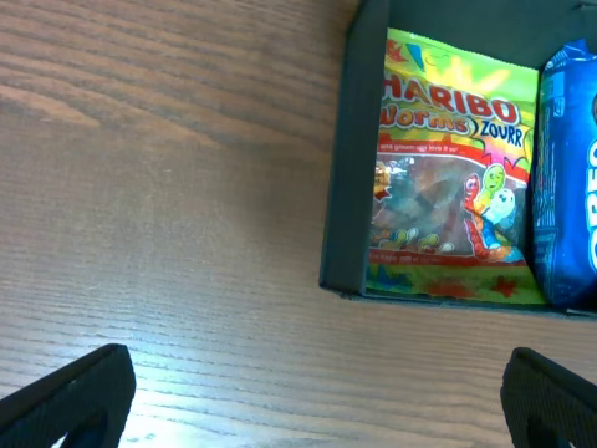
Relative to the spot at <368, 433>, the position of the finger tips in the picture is higher.
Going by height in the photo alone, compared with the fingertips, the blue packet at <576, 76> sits higher.
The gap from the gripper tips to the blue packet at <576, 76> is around 0.28 metres.
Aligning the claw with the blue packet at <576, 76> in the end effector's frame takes 0.17 metres to the right and 0.04 metres up.
